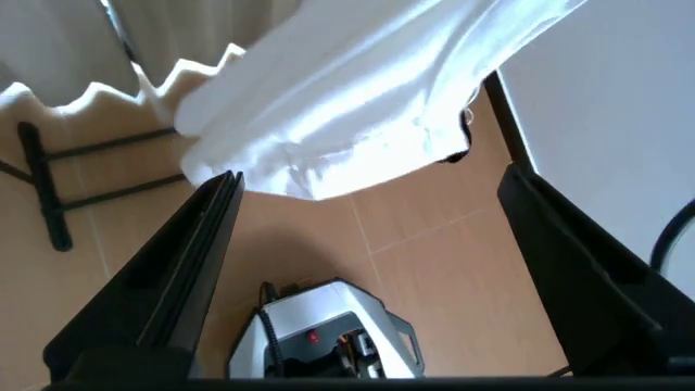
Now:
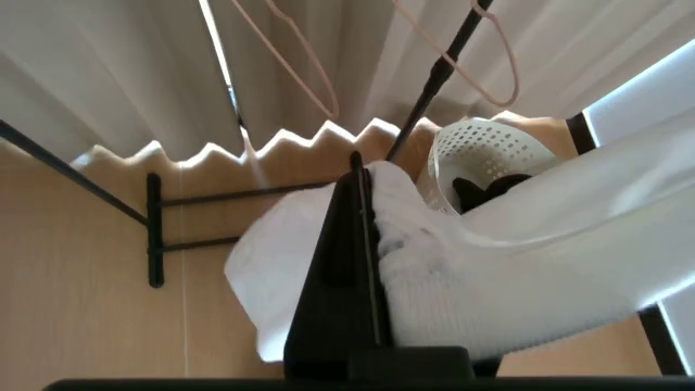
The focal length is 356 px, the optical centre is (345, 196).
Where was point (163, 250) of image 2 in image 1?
[63, 209]
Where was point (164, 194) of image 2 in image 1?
[47, 147]
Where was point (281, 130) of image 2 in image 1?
[181, 60]
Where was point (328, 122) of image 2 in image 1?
[231, 45]
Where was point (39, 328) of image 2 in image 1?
out of view
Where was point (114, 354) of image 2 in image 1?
[28, 329]
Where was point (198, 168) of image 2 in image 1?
[85, 113]
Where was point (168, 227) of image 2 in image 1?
[63, 182]
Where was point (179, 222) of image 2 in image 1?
[75, 175]
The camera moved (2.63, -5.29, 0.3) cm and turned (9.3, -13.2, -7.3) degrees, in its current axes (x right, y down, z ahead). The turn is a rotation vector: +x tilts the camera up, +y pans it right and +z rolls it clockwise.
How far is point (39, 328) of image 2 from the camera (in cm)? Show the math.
Same point in image 1: out of view, so can't triangulate
Depth by eye ≈ 110.0 cm
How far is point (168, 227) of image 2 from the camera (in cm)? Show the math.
Same point in image 1: (63, 182)
Lens distortion: small
Without the rotation = (63, 182) rotated by (-9.3, 13.2, 7.3) degrees = (178, 212)
Disparity in y = 212 - 227 = -15 px
Pixels from centre = 212 - 196 = 16 px
Depth = (focal length × move down - pixels from centre × move ahead) / disparity = (356 × (-5.29) - 16 × 0.3) / (-15) = (-1883.24 - 4.8) / (-15) = -1888.04 / (-15) = 125.9 cm
